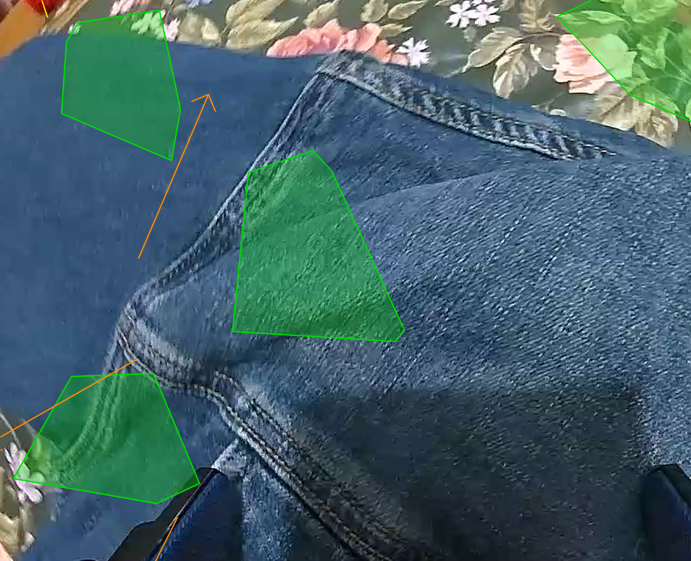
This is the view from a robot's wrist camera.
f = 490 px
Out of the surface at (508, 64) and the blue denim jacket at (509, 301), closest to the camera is the blue denim jacket at (509, 301).
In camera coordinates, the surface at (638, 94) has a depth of 14.3cm.
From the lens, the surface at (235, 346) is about 13.2cm away.
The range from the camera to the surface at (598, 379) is 9.8cm.
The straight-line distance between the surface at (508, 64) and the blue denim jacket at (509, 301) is 11.5cm.
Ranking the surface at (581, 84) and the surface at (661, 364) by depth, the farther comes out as the surface at (581, 84).
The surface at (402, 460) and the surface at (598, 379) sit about 5.0cm from each other.
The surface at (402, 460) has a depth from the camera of 10.8cm.
